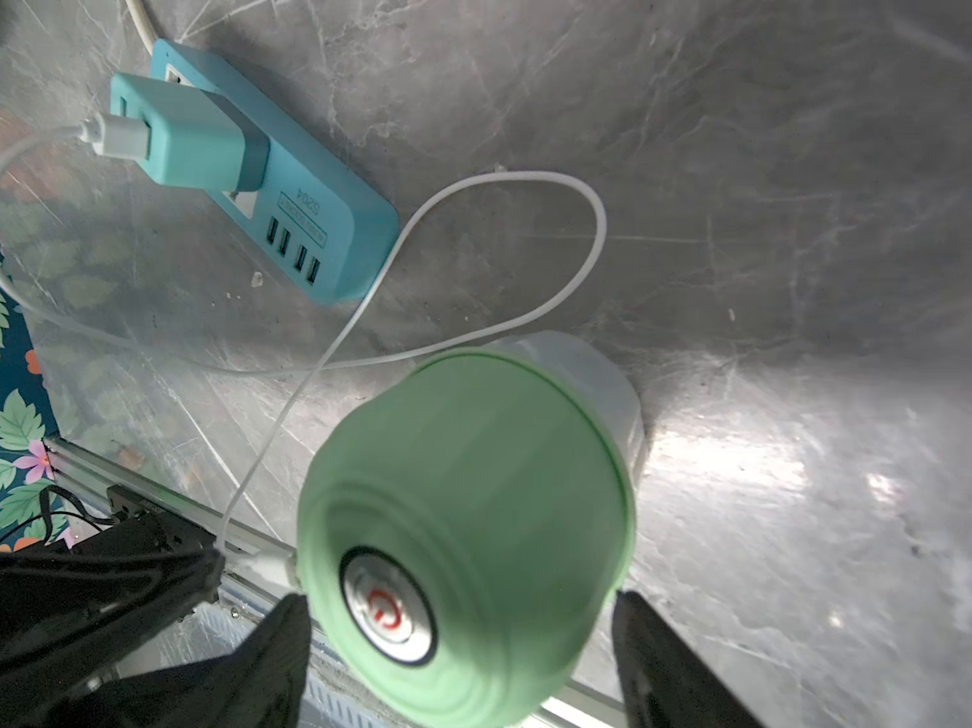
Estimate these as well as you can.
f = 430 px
Operator: Find the depth of the teal adapter located at (312, 213). Give it in inches.
Robot: 7.6 inches
Operator: Kindly provide the distance between the charging plug located at (206, 145) and the teal adapter located at (312, 213). Give it in inches.
Robot: 1.8 inches
Operator: How wide is the teal adapter located at (312, 213), for grasping purposes (inches)?
Robot: 2.2 inches
Operator: Give the depth of the charging plug located at (206, 145) relative to the camera. Give it in inches.
Robot: 6.9 inches
